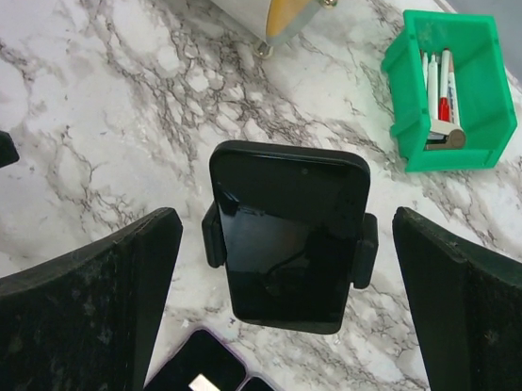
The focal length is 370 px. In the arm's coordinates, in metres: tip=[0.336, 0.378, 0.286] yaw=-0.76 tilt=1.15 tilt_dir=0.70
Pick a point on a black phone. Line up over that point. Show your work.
Black phone: pixel (290, 203)
Going straight down, the gripper lands at: (273, 223)
Gap right in the picture ≈ 0.006 m
Gap up in the picture ≈ 0.008 m
Picture right, in the arm's axes = (cos(yaw), sin(yaw)) = (cos(-0.76), sin(-0.76)) = (0.725, -0.689)
Picture up, in the arm's axes = (-sin(yaw), cos(yaw)) = (0.689, 0.725)
Move = gap right × picture right + gap up × picture up = 0.006 × (0.725, -0.689) + 0.008 × (0.689, 0.725) = (0.010, 0.002) m
Target = tip + move = (0.336, 0.378) + (0.010, 0.002) = (0.346, 0.380) m
Distance to move = √(0.010² + 0.002²) = 0.010 m
Lined up before moving (within 0.02 m)? 0.010 < 0.02, so yes
